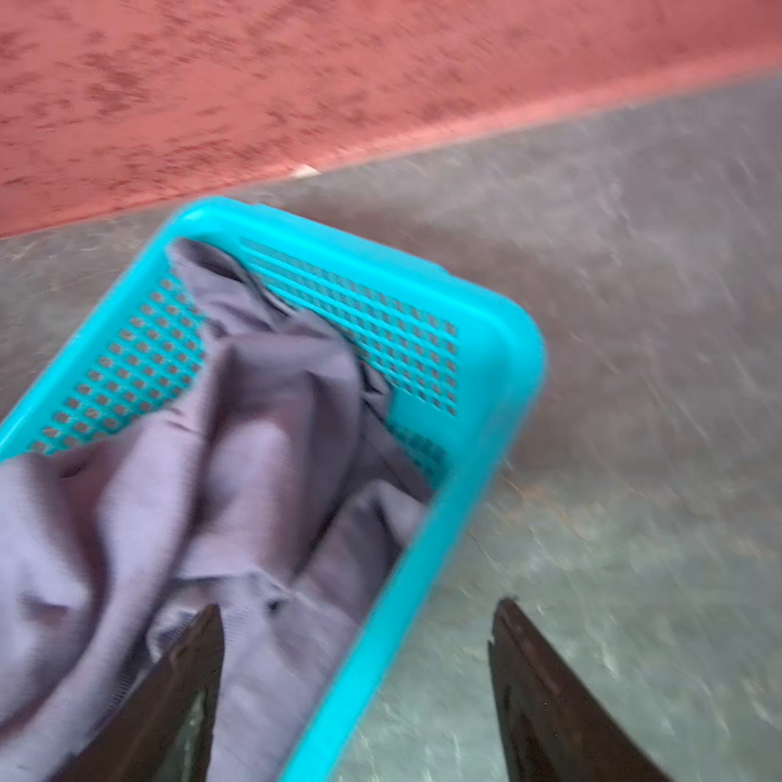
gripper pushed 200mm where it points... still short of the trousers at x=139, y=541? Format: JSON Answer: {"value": false}
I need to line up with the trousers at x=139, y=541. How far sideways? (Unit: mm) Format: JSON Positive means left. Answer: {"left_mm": 99}
